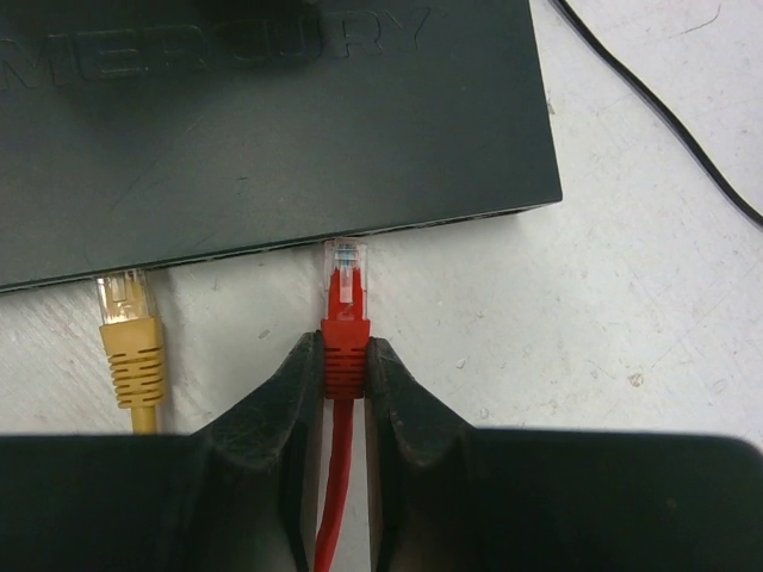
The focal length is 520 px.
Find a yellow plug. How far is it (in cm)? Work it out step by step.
Pixel: (132, 327)
Edge pixels: (107, 354), (162, 350)
Apparent size = √((162 - 107)² + (354 - 350)²) = 55 px
True size ≈ 1.3 cm
Depth = focal length × true size / apparent size = 520 × 1.3 / 55 = 12.3 cm
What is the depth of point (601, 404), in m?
0.17
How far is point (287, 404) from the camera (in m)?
0.09
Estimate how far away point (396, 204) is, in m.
0.13
